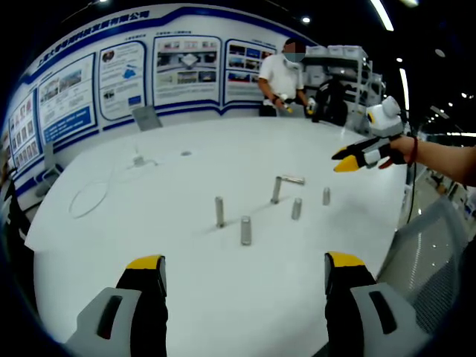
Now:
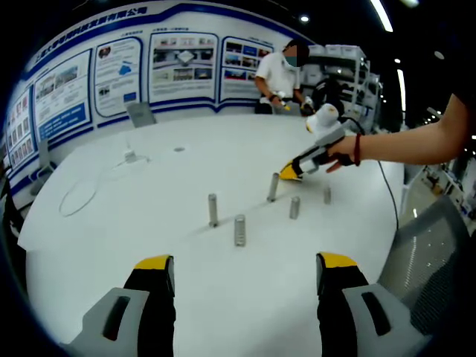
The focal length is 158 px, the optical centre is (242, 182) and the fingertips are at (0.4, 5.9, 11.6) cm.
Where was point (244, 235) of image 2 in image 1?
[250, 235]
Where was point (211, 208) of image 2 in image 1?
[218, 210]
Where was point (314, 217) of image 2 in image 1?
[316, 218]
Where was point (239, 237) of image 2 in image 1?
[245, 237]
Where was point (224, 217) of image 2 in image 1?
[231, 218]
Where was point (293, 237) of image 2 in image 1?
[296, 237]
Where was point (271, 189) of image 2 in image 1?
[274, 191]
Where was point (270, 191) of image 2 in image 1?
[273, 193]
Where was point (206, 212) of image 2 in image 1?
[213, 213]
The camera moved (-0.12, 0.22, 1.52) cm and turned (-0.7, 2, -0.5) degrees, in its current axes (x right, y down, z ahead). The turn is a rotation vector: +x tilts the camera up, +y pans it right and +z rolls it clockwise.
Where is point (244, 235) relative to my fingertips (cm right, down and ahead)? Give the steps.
Same point in image 1: (250, 235)
Lens distortion: small
Without the rotation = (250, 235) rotated by (0.7, -2, 0.5) degrees = (244, 233)
Disparity in y = 233 - 235 = -2 px, too small to triangulate
Estimated depth ≈ 23.0 cm
Right of the camera ≈ 0.4 cm
Down from the camera ≈ 8.0 cm
From the fingertips = (right, down, depth) - fingertips = (0.4, 8.0, 23.0) - (0.4, 5.9, 11.6) = (0.0, 2.1, 11.4) cm
Is that point where the fingertips would close? no
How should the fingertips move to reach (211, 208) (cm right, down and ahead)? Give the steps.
Same point in image 1: (218, 210)
Lens distortion: small
Without the rotation = (218, 210) rotated by (0.7, -2, 0.5) degrees = (212, 208)
Disparity in x = 212 - 211 = 1 px, too small to triangulate
Estimated depth ≈ 21.7 cm
Right of the camera = (x - centre x) × depth / focal length = (211 - 242) × 21.7 / 158 = -4.3 cm
Down from the camera = (y - centre y) × depth / focal length = (208 - 182) × 21.7 / 158 = 3.6 cm
From the fingertips = (right, down, depth) - fingertips = (-4.3, 3.6, 21.7) - (0.4, 5.9, 11.6) = (-4.7, -2.3, 10.1) cm
Is that point where the fingertips would close? no
